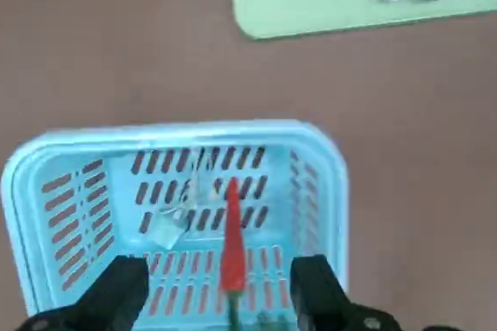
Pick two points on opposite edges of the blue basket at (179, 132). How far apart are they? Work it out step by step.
Real size ≈ 32.6 cm
Opposite edges: (11, 244), (348, 231)
Apparent size = √((348 − 11)² + (244 − 231)²) = 337 px
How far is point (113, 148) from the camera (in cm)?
30.6
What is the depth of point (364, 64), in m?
0.46
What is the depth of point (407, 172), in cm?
49.1
